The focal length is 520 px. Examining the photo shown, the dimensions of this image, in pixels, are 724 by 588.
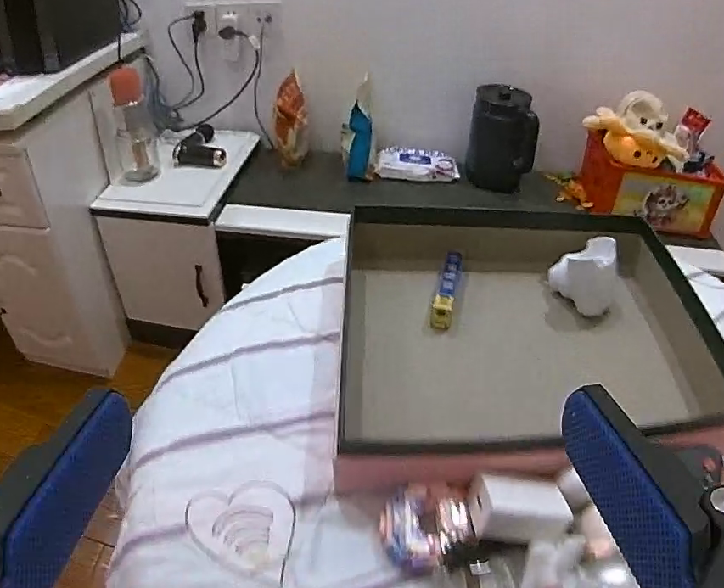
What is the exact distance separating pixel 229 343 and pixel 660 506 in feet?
1.144

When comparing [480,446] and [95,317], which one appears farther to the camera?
[95,317]

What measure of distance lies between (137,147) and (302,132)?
39.4 cm

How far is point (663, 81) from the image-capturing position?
3.491 ft

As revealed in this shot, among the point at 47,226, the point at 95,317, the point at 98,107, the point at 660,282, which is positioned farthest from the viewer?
the point at 95,317

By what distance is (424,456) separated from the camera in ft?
0.891

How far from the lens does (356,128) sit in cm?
109.6

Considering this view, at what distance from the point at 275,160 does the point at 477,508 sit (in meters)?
1.111

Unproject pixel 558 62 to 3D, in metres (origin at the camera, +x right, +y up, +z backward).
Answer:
(0.469, 0.533, -1.084)

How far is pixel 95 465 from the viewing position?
8.9 centimetres

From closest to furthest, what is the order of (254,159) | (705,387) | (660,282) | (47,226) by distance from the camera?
(705,387)
(660,282)
(47,226)
(254,159)

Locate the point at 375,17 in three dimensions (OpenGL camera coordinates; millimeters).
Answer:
(35, 625, -1071)

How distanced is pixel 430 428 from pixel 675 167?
1.011m

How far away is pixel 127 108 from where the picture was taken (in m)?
0.975

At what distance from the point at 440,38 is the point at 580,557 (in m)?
1.121

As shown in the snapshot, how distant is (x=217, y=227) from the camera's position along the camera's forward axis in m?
1.046

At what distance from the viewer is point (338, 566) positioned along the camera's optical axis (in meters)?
0.263

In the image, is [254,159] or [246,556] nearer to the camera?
[246,556]

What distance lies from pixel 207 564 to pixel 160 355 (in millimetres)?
1130

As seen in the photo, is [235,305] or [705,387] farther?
[235,305]

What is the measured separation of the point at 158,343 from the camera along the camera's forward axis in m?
1.313

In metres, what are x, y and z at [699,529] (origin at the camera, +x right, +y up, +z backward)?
(0.052, -0.038, -0.062)

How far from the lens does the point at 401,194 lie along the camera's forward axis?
45.04 inches
